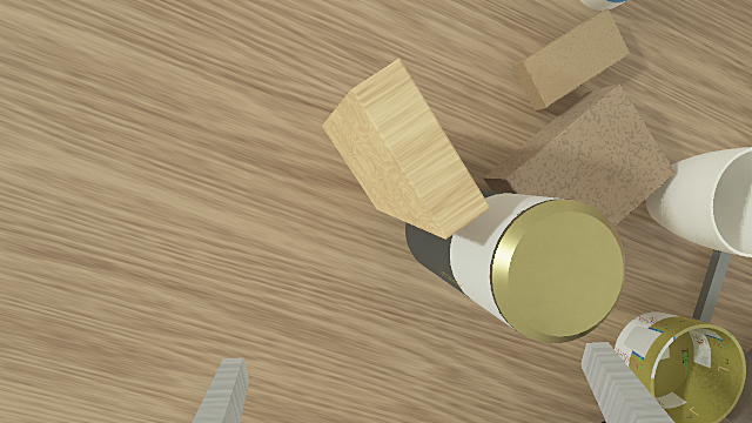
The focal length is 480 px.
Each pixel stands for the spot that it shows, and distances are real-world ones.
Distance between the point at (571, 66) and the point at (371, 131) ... 18.4 centimeters
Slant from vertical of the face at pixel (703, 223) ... 1 degree
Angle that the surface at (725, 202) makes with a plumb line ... 15 degrees
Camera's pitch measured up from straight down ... 12 degrees
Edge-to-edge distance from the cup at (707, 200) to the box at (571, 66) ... 7.5 centimeters
